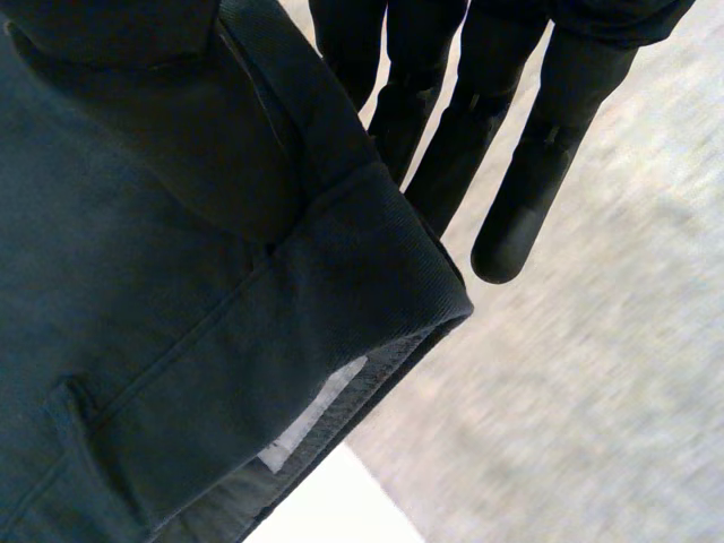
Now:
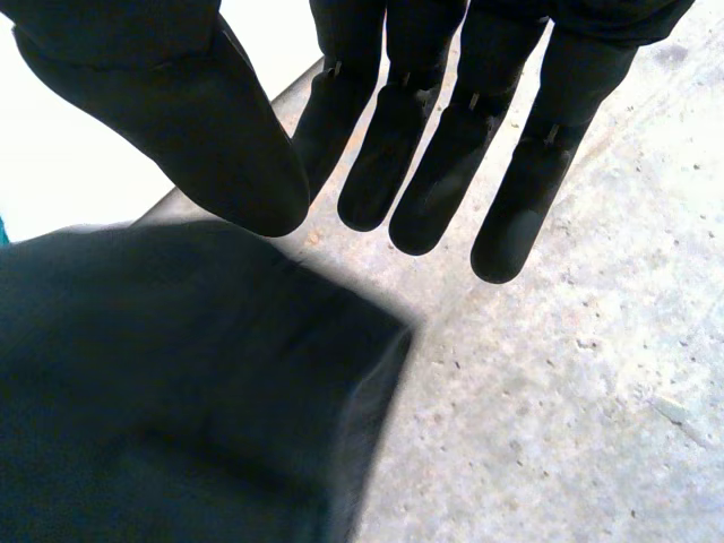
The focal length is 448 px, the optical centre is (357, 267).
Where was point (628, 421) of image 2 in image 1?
[638, 223]
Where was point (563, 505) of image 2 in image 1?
[569, 299]
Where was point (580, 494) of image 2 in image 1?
[586, 290]
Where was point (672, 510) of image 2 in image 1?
[668, 296]
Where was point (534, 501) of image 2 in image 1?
[543, 298]
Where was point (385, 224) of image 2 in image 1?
hidden
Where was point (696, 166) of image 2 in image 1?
out of view
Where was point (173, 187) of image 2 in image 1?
hidden
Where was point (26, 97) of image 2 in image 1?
out of view
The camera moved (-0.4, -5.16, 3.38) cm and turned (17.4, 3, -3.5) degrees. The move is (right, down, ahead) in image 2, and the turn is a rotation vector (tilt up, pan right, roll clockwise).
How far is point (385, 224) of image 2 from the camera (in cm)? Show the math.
Match in image 1: hidden, so can't triangulate
Depth ≈ 76.4 cm
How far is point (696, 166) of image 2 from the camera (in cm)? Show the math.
Match in image 1: out of view, so can't triangulate
Depth ≈ 66.4 cm
